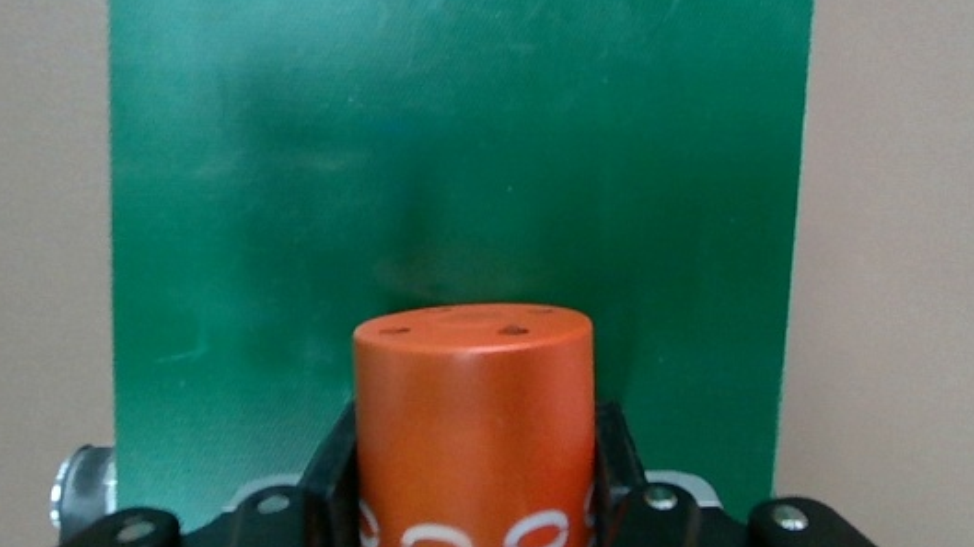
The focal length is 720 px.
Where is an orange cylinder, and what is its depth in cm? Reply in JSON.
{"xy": [474, 391], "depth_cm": 11.2}
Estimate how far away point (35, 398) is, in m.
0.213
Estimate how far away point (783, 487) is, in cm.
24.9
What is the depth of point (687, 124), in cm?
15.5
